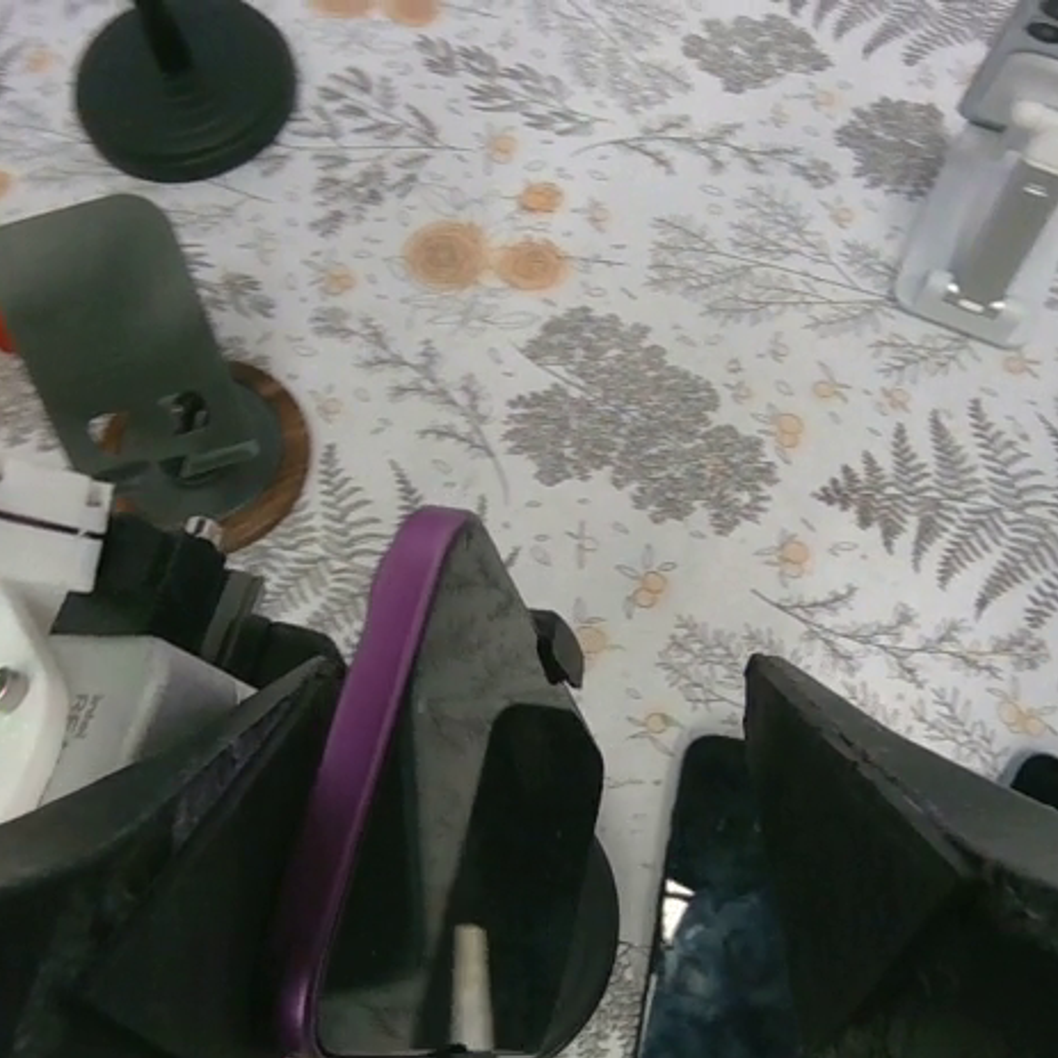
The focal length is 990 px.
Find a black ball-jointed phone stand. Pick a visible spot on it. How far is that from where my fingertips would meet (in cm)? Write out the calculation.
Where the fingertips would meet: at (541, 681), depth ≈ 14.9 cm
Black ball-jointed phone stand: at (183, 90), depth ≈ 48.3 cm
Ahead = object depth - fingertip depth = 48.3 - 14.9 = 33.4 cm
Right of the fingertips ≈ -17.8 cm
Down from the fingertips ≈ -24.9 cm
Distance = √(ahead² + right² + down²) = √(33.4² + (-17.8)² + (-24.9)²) = 45.3 cm
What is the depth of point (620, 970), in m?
0.362
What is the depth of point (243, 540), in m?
0.417
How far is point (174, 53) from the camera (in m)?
0.476
